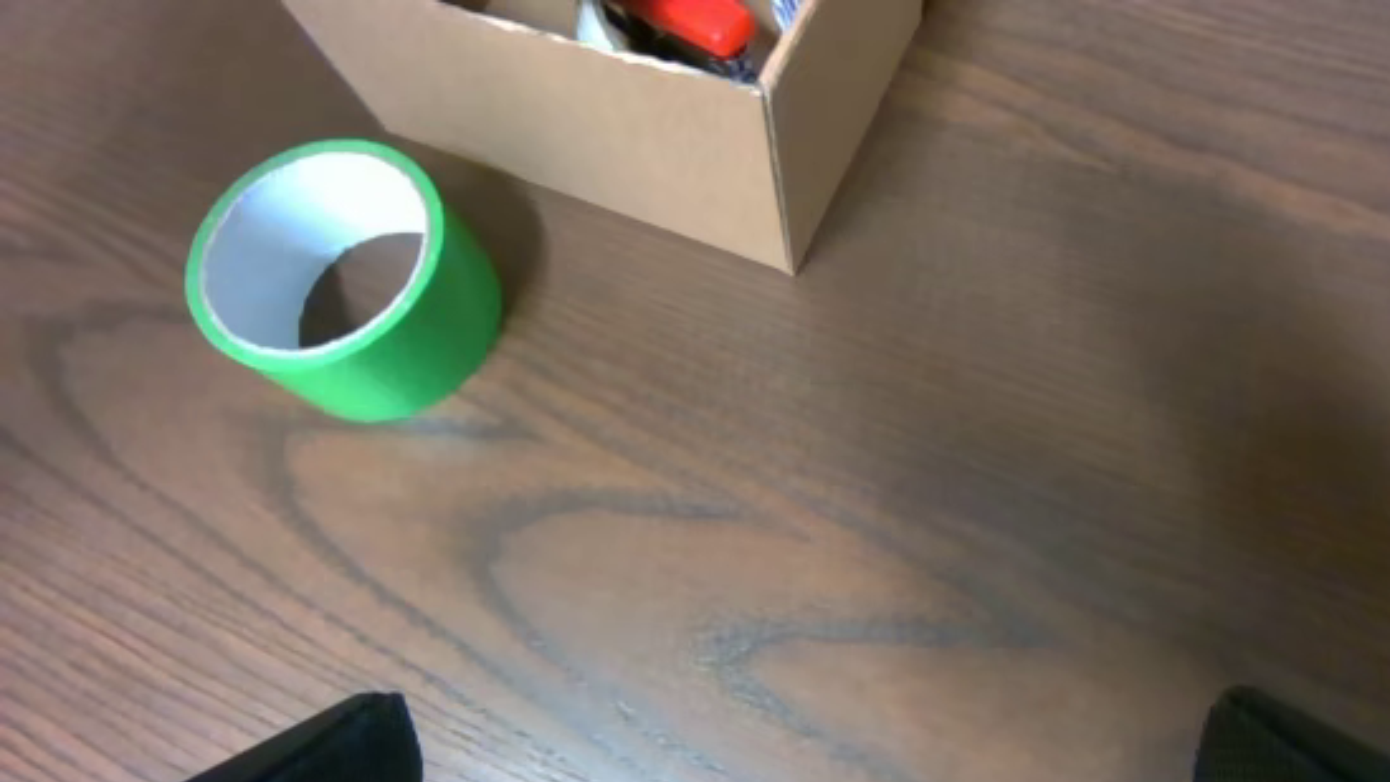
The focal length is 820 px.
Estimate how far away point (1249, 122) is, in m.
0.32
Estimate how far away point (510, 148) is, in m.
0.31
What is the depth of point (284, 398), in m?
0.31
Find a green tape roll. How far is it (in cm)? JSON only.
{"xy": [340, 191], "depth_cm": 30.2}
